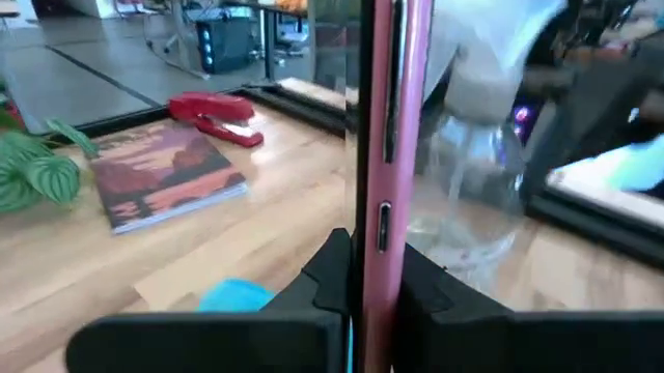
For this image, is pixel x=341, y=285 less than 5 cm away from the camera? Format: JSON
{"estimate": false}
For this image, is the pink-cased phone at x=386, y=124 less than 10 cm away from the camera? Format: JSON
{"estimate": true}
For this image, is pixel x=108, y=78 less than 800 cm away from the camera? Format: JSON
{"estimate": true}
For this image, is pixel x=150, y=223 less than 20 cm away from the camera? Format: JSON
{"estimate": false}
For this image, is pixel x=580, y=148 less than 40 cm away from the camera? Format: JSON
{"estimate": true}
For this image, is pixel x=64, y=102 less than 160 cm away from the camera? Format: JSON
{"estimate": false}
